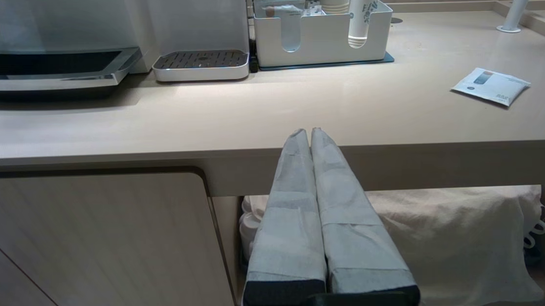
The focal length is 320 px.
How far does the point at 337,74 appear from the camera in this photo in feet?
2.14

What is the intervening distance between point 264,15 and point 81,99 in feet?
1.25

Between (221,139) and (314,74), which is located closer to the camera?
(221,139)

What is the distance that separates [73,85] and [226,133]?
283 millimetres

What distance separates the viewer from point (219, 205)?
23.44 inches

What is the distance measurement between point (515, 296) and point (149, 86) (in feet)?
3.25

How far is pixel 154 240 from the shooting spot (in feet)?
1.92

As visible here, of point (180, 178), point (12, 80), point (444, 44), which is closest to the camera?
point (180, 178)

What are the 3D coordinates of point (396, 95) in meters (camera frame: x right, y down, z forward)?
(0.224, -0.103, 0.571)

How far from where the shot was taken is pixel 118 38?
0.63 m

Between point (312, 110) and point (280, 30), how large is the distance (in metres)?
0.20

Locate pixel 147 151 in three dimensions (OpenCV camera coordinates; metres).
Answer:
(-0.180, -0.002, 0.465)

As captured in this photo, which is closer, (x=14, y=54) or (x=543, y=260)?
(x=14, y=54)

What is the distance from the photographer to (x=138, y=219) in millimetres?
545

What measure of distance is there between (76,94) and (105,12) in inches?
6.29

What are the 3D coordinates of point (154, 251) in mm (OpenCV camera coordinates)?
(-223, 186, 605)

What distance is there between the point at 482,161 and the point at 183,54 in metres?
0.59

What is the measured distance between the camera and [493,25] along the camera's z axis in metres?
0.87

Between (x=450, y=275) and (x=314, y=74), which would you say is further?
(x=450, y=275)

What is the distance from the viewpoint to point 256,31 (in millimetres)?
638

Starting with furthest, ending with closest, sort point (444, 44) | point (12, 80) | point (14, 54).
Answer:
point (444, 44) → point (14, 54) → point (12, 80)

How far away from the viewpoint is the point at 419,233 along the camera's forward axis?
0.76 m

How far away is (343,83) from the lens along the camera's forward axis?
61.8 centimetres
